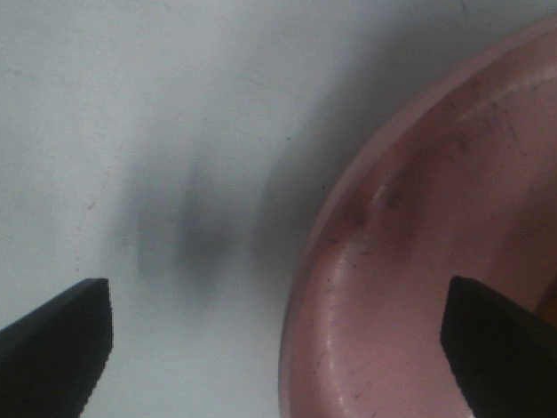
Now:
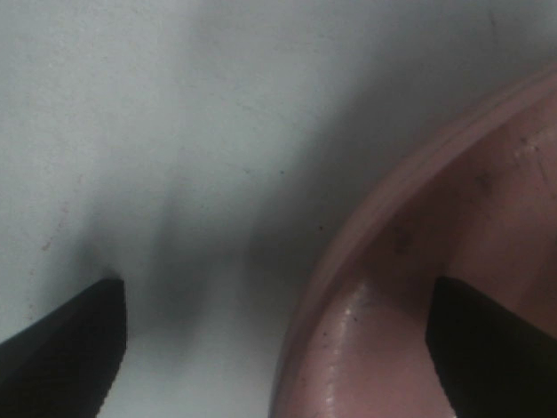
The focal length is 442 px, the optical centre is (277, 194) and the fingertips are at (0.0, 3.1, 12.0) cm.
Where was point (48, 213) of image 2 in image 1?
[93, 176]
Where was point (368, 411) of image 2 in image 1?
[368, 352]
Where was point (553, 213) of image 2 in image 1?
[525, 169]
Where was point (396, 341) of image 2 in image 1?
[389, 283]
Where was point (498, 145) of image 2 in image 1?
[471, 107]
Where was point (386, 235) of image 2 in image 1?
[378, 189]
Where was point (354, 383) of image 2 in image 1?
[354, 325]
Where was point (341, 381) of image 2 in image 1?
[342, 323]
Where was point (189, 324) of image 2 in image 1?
[210, 274]
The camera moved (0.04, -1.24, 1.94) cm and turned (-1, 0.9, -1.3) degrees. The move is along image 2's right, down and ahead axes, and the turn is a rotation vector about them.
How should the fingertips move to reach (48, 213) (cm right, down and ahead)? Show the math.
In image 1: (93, 176)
Lens distortion: small
With the camera's turn undone = (93, 176) rotated by (1, -0.9, 1.3) degrees = (85, 164)
Shift in y = 164 - 213 = -49 px
Pixels from centre = 164 - 194 = -30 px
Depth = (focal length * move down - pixels from centre * move ahead) / shift = (442 * (-1.24) - (-30) * 1.94) / (-49) = (-548.08 - (-58.2)) / (-49) = -489.88 / (-49) = 10.0 cm
Right of the camera = (x - centre x) * depth / focal length = (48 - 277) * 10.0 / 442 = -5.2 cm
Down from the camera = (y - centre y) * depth / focal length = (213 - 194) * 10.0 / 442 = 0.4 cm
Offset = (right, down, depth) - fingertips = (-5.2, 0.4, 10.0) - (0.0, 3.1, 12.0) = (-5.2, -2.7, -2.0) cm
Is that point where the fingertips would close? no
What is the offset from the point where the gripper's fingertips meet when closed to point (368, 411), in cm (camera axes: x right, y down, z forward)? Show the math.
In image 1: (368, 352)
Lens distortion: small
With the camera's turn undone = (368, 352) rotated by (1, -0.9, 1.3) degrees = (357, 345)
Shift in y = 345 - 411 = -66 px
Pixels from centre = 345 - 194 = 151 px
Depth = (focal length * move down - pixels from centre * move ahead) / shift = (442 * (-1.24) - 151 * 1.94) / (-66) = (-548.08 - 292.94) / (-66) = -841.02 / (-66) = 12.7 cm
Right of the camera = (x - centre x) * depth / focal length = (368 - 277) * 12.7 / 442 = 2.6 cm
Down from the camera = (y - centre y) * depth / focal length = (411 - 194) * 12.7 / 442 = 6.2 cm
Offset = (right, down, depth) - fingertips = (2.6, 6.2, 12.7) - (0.0, 3.1, 12.0) = (2.6, 3.1, 0.7) cm
Is that point where the fingertips would close? no
